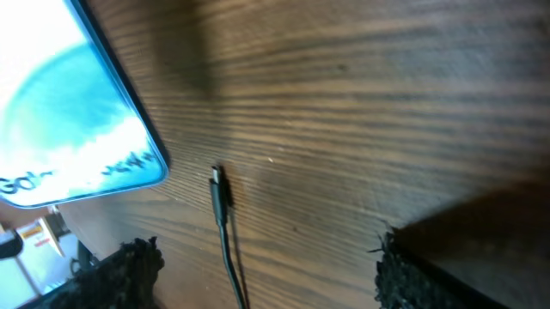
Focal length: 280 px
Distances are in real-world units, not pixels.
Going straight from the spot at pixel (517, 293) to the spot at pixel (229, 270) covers 14.2cm.
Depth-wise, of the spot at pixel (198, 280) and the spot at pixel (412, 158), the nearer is the spot at pixel (412, 158).
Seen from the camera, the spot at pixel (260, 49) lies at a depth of 10.3cm.
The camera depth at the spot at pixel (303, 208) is 11.9cm.
